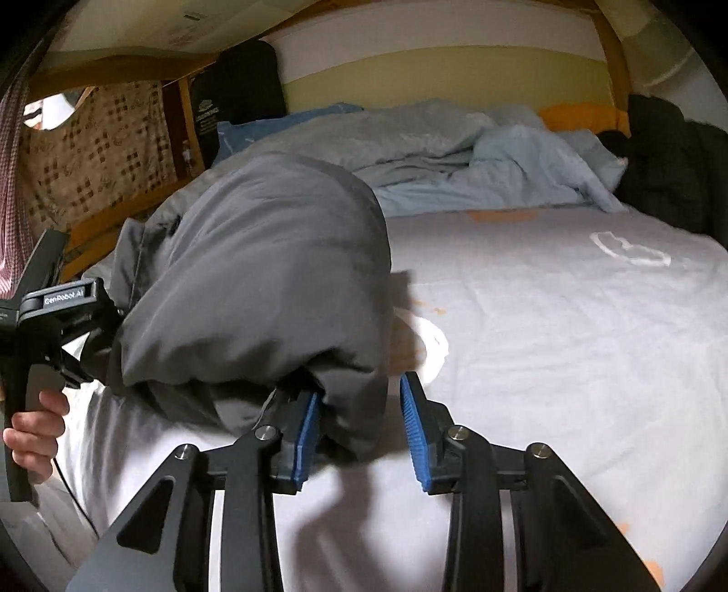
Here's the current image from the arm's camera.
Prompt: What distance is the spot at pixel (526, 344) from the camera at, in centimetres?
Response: Approximately 16.6 centimetres

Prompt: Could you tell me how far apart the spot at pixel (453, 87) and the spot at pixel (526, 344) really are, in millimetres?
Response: Approximately 1037 millimetres

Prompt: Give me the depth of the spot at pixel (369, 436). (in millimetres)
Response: Approximately 117 millimetres

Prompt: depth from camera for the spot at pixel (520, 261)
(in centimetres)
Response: Approximately 27.0 centimetres

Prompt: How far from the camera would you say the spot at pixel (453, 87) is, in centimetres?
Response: Approximately 75.0 centimetres

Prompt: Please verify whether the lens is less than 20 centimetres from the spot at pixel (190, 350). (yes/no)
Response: Yes

